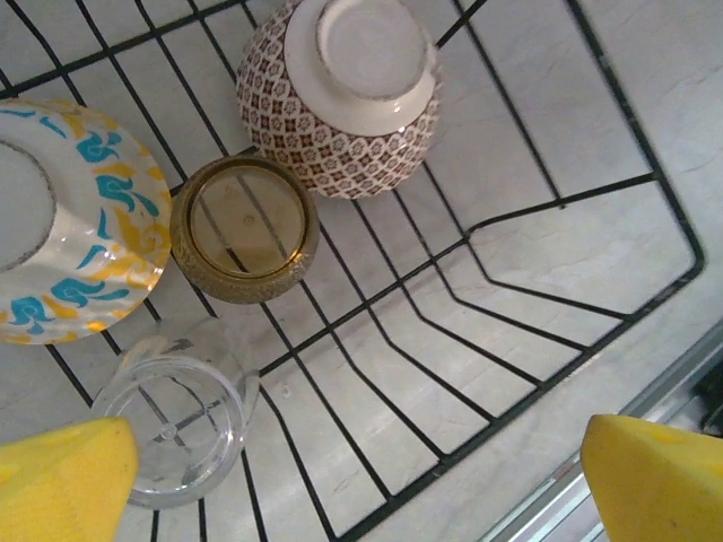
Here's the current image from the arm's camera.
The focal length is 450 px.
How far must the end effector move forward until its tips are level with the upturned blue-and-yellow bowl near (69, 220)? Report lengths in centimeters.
About 9.8 cm.

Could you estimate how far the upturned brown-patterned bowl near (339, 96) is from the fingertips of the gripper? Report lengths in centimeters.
About 15.4 cm.

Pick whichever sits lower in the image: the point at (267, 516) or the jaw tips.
The point at (267, 516).

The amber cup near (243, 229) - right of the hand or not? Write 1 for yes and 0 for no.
0

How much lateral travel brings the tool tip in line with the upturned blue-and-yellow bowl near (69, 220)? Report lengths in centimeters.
11.4 cm to the left.

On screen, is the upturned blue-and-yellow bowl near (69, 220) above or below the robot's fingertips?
Above.

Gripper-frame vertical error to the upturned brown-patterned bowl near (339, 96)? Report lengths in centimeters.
5.6 cm up.

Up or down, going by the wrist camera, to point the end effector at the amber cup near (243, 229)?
Up.

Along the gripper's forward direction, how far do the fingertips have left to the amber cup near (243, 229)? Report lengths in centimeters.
About 8.9 cm.

